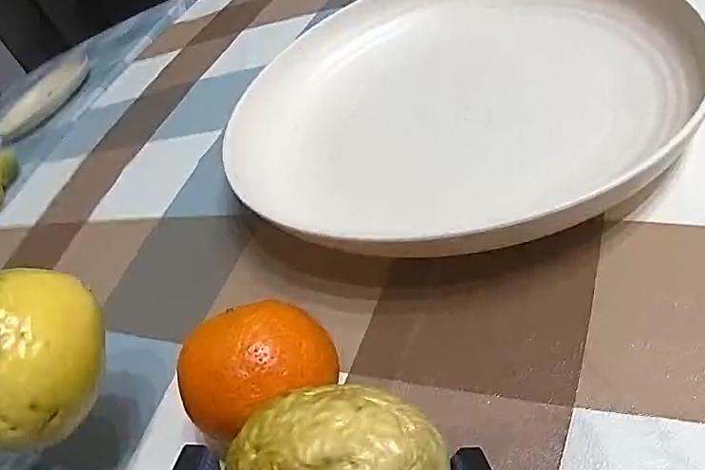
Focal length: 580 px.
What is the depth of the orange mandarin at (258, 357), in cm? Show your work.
True span ≈ 4.2 cm
Edges: (182, 399), (320, 324)
Span in the image = √((320 − 182)² + (399 − 324)²) = 157 px
Depth = focal length × true span / span in the image = 580 × 4.2 / 157 = 15.5 cm
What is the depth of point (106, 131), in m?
0.38
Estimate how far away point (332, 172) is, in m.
0.23
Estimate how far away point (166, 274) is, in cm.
23.9
